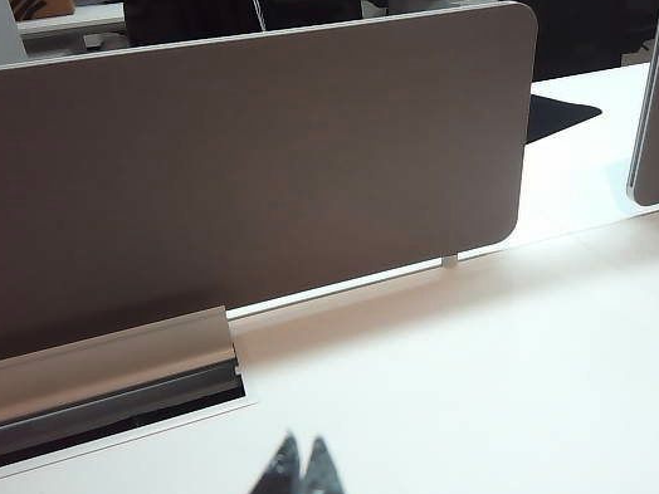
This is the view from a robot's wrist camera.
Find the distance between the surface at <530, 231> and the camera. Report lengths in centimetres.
88.0 cm
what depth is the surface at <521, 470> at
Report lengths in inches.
20.4 in
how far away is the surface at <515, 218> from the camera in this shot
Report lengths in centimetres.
80.1 cm
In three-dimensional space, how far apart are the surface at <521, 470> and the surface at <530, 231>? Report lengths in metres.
0.449 m
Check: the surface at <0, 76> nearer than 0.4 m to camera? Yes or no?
no
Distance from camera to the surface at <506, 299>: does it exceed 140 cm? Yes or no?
no
